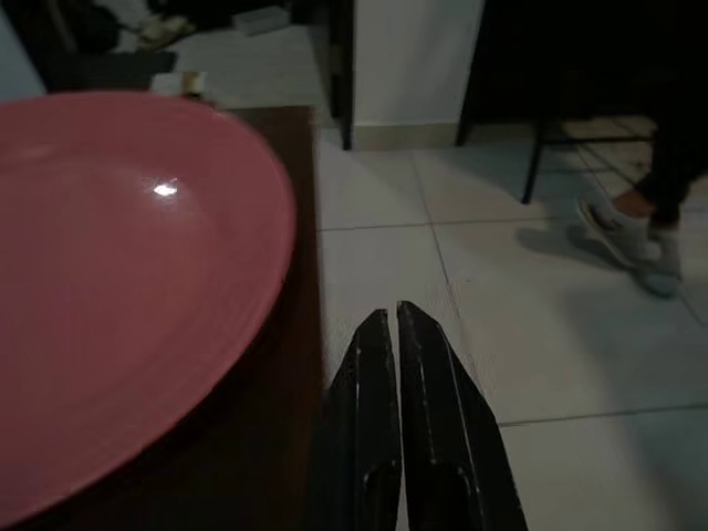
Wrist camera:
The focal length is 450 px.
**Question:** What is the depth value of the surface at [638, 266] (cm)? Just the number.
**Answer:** 104.0

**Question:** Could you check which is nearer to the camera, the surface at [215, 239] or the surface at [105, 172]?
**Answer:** surface at [215, 239]

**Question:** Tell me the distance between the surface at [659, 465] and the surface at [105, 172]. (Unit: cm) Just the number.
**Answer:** 101.2

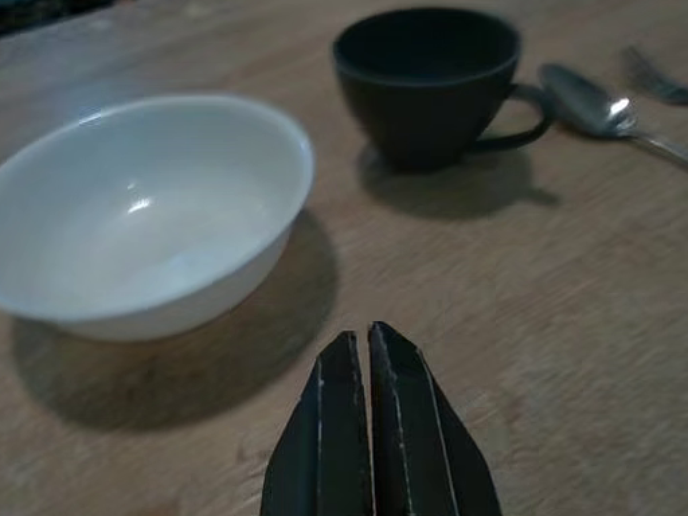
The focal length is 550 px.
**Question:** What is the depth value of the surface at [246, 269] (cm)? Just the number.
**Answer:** 20.2

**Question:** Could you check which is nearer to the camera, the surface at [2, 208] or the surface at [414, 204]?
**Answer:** surface at [2, 208]

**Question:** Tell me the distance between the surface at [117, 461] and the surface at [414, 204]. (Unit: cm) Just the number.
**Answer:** 18.1

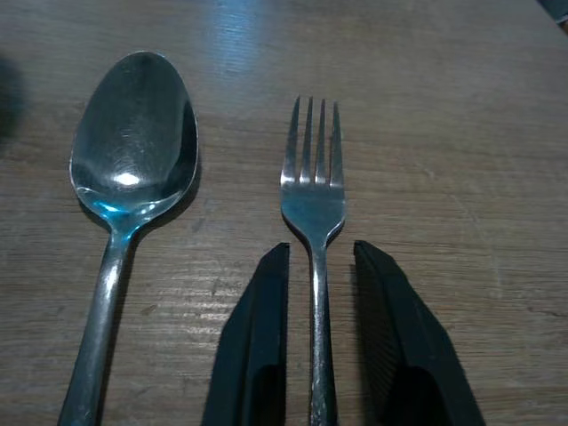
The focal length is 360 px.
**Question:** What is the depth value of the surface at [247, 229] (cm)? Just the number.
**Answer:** 12.1

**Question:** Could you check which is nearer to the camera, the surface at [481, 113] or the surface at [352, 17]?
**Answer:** surface at [481, 113]

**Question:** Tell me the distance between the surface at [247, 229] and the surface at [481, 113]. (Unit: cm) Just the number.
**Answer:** 12.9

